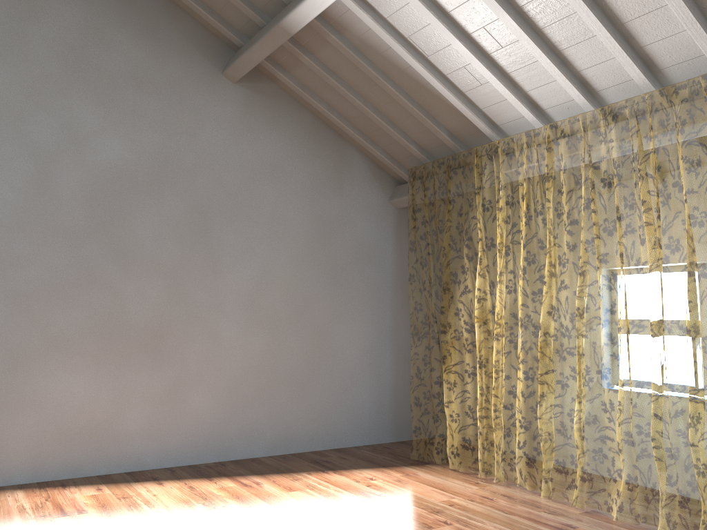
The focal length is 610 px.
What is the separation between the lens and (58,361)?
439 cm

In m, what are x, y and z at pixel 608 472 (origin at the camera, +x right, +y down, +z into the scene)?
(4.85, 3.95, 11.65)

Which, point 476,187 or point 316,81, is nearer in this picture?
point 316,81

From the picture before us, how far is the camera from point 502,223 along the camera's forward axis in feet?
71.9

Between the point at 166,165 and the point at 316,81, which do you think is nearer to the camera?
the point at 166,165

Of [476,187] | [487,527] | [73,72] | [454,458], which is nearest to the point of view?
[487,527]

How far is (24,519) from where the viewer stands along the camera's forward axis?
137 inches

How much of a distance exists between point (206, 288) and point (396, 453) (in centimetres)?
221

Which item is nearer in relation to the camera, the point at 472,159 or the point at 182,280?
the point at 182,280

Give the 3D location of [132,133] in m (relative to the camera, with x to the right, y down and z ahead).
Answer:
(-1.73, -1.03, 4.79)

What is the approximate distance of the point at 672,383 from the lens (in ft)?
36.0

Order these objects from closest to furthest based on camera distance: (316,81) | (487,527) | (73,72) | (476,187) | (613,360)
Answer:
(487,527) → (73,72) → (316,81) → (613,360) → (476,187)

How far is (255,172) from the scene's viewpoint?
534 cm

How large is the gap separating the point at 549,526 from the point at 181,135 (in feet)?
12.8

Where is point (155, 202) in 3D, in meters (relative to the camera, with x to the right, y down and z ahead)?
(-1.57, -0.50, 4.85)

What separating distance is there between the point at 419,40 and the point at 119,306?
295 cm

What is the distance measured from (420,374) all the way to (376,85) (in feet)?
39.3

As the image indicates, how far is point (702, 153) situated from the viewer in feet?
34.1

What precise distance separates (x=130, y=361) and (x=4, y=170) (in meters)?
1.63

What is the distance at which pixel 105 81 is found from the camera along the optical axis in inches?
185

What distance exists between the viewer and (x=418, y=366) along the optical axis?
632 inches

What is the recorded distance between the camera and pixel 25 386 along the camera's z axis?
4272 millimetres

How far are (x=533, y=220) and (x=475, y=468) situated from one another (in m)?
5.74
